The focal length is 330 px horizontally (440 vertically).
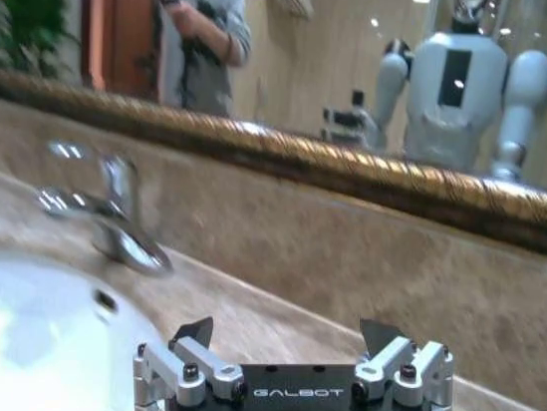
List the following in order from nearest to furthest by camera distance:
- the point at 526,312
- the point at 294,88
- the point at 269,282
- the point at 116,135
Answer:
the point at 526,312 → the point at 269,282 → the point at 116,135 → the point at 294,88

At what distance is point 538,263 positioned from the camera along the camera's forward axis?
1.123ft

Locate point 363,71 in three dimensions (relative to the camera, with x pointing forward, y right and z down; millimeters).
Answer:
(2718, 737, -827)

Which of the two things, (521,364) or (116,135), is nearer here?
(521,364)

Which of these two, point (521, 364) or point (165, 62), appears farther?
point (165, 62)

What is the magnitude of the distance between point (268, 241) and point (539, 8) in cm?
208.0

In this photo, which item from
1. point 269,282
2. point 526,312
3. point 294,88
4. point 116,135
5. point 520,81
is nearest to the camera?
point 526,312

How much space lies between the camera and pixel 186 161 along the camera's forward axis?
1.713 ft

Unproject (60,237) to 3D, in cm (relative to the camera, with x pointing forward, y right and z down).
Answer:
(51.5, -34.3, 3.9)

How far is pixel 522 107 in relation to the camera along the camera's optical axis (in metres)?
1.039

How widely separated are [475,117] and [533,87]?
0.561 feet

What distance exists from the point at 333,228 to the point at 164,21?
4.116 feet

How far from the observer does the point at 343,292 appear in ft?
1.410

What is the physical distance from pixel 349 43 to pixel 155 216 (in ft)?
8.405

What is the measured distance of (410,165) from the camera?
1.247ft

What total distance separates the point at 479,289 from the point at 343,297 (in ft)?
0.513

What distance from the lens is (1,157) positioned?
2.387 ft

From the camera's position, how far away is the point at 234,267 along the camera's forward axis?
0.496m

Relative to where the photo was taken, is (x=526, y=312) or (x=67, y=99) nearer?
(x=526, y=312)

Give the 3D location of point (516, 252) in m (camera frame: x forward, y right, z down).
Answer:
(0.350, 0.262, 0.039)

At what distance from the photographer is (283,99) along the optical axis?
2.774 metres

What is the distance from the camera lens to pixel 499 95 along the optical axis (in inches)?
41.78

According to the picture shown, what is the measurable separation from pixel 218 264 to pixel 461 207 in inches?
13.27
